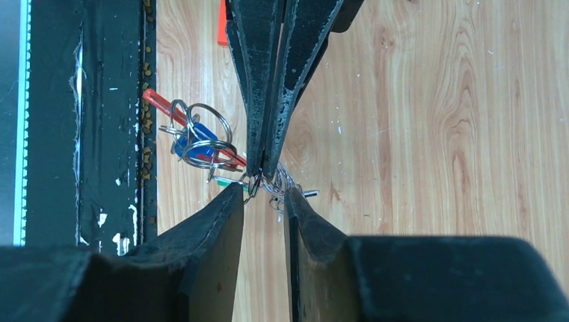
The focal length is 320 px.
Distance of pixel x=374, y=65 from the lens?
The estimated depth of pixel x=374, y=65 from the camera is 0.387 m.

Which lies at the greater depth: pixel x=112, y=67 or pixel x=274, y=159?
Seen from the camera, of pixel x=112, y=67 and pixel x=274, y=159 the further one is pixel x=112, y=67.

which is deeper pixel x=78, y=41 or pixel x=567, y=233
Of pixel x=78, y=41 and pixel x=567, y=233, the one farther from the camera is pixel x=567, y=233.

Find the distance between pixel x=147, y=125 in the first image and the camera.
Along the camera's viewing axis, pixel x=147, y=125 in the first image is 0.361 m out.

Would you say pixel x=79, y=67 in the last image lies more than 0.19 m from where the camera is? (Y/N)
Y.

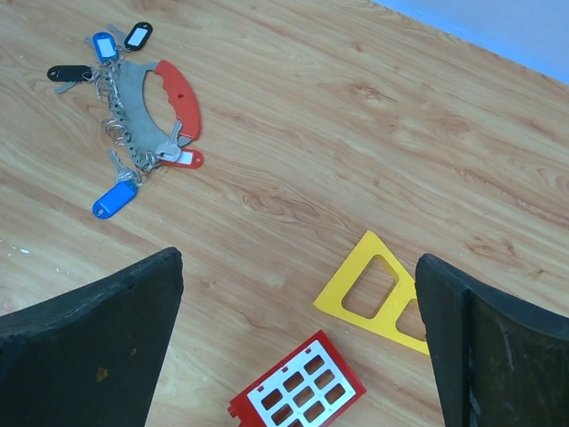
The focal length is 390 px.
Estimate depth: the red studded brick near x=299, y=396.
In this image, the depth of the red studded brick near x=299, y=396 is roughly 0.322 m.

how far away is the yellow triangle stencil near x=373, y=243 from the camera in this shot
From the lens, the yellow triangle stencil near x=373, y=243 is about 0.387 m away.

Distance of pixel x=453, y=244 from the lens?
Pixel x=453, y=244 has a depth from the camera of 0.405 m.

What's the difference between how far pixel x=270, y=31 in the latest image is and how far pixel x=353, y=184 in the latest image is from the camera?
The distance from the camera to pixel x=270, y=31 in the latest image exceeds that to pixel x=353, y=184 in the latest image by 0.076 m.

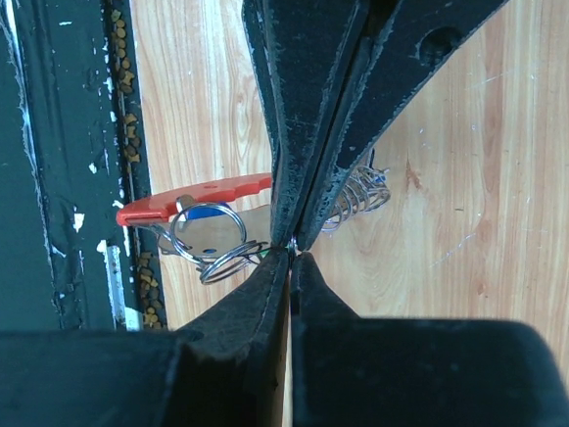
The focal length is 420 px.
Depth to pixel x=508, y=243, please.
The distance from the camera to pixel x=508, y=243 is 0.331 m.

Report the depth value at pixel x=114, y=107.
Seen from the camera, pixel x=114, y=107 lies at a depth of 0.320 m.

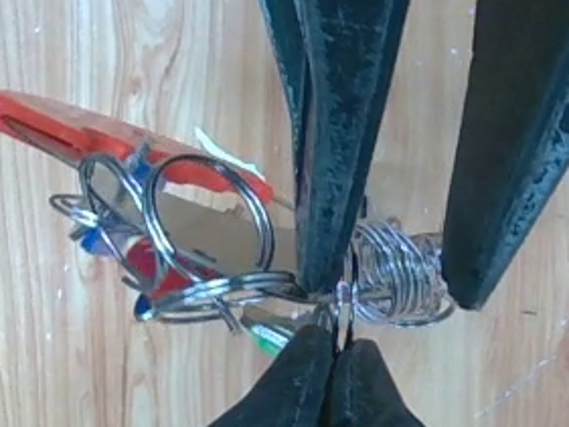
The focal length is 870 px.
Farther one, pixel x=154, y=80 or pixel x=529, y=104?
Seen from the camera, of pixel x=154, y=80 and pixel x=529, y=104 the further one is pixel x=154, y=80.

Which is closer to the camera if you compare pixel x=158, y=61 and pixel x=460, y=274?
Between pixel x=158, y=61 and pixel x=460, y=274, the one that comes first in depth is pixel x=460, y=274.

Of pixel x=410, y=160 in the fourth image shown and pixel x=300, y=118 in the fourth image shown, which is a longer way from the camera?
Comparing how far pixel x=410, y=160 in the fourth image shown and pixel x=300, y=118 in the fourth image shown are from the camera, the farther is pixel x=410, y=160 in the fourth image shown.

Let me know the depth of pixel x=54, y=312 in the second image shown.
The distance from the camera to pixel x=54, y=312 in the second image shown is 0.095 m.

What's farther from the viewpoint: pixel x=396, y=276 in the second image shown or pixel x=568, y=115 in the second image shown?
Depth comparison of pixel x=396, y=276 in the second image shown and pixel x=568, y=115 in the second image shown: the farther is pixel x=568, y=115 in the second image shown.

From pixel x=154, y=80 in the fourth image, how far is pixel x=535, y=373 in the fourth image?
As the crow flies, pixel x=154, y=80 in the fourth image to pixel x=535, y=373 in the fourth image is 0.205 m.

